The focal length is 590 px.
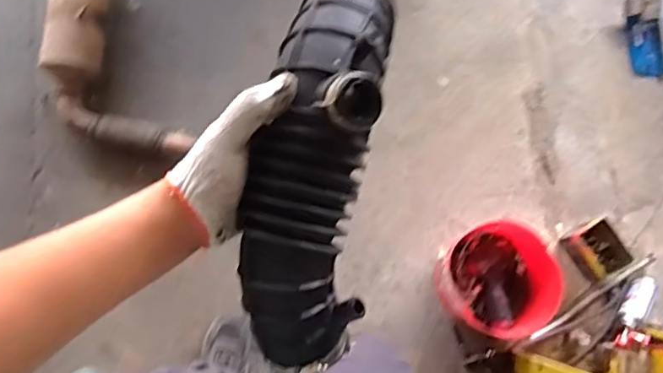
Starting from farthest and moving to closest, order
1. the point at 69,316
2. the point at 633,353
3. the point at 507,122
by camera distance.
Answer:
1. the point at 507,122
2. the point at 633,353
3. the point at 69,316

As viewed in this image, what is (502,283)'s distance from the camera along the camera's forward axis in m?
1.514

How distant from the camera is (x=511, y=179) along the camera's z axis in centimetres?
162.2

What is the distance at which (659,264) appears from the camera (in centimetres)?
161.5

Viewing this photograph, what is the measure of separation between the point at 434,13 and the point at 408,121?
33.9cm

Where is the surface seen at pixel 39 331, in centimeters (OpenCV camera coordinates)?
(-20.3, 10.1, 40.6)

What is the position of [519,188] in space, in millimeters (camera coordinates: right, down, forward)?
(515, 5, 1628)

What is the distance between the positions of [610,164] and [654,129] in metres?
0.160

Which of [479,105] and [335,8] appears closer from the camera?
[335,8]

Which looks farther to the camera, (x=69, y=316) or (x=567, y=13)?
(x=567, y=13)

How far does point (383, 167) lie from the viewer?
163.5 cm

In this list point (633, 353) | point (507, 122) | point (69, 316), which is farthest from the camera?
point (507, 122)

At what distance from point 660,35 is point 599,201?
52.4 centimetres

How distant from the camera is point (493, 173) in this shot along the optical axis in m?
1.617

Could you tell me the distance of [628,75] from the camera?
5.588ft

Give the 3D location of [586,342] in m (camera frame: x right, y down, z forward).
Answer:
(0.647, 0.395, 1.524)

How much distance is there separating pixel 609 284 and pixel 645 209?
24.5 centimetres

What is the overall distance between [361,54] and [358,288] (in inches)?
47.37

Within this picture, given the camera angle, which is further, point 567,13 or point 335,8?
point 567,13

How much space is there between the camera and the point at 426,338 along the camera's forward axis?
154.7cm

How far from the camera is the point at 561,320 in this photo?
1.579 meters

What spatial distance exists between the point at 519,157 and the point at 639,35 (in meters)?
0.504

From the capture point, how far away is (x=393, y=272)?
156.6 cm
